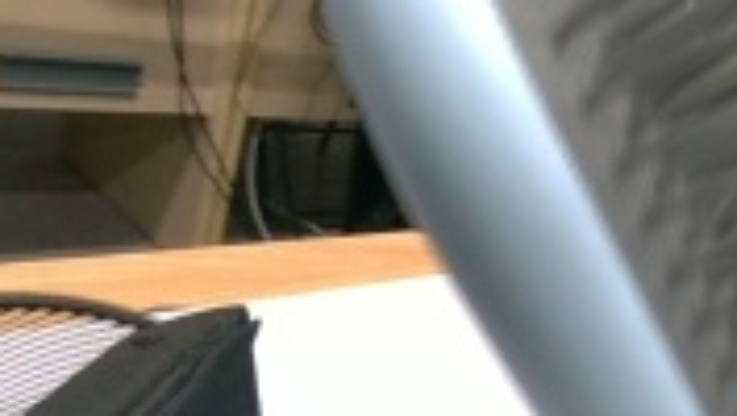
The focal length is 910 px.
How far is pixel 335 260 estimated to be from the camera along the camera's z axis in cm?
61.8

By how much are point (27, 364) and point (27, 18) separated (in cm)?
129.0

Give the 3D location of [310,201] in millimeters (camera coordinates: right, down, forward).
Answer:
(-112, -10, 1993)

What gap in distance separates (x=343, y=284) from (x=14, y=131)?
1810 mm

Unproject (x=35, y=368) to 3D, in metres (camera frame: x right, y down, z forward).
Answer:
(-0.091, 0.046, 0.277)

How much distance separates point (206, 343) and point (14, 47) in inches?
58.67

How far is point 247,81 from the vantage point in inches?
67.52

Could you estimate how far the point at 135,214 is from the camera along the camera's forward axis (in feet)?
6.319

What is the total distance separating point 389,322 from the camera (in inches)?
20.50

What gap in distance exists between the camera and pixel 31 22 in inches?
57.97

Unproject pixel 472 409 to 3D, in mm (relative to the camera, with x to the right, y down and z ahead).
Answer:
(53, 102, 454)

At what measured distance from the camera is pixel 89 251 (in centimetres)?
180.8

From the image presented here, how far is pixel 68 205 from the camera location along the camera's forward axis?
6.390ft

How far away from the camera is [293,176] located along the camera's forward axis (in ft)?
6.352

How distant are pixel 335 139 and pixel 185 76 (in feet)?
1.317

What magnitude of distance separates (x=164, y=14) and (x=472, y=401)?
123.2 cm

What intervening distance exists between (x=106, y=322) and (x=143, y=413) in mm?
214

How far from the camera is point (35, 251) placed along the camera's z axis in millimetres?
1765
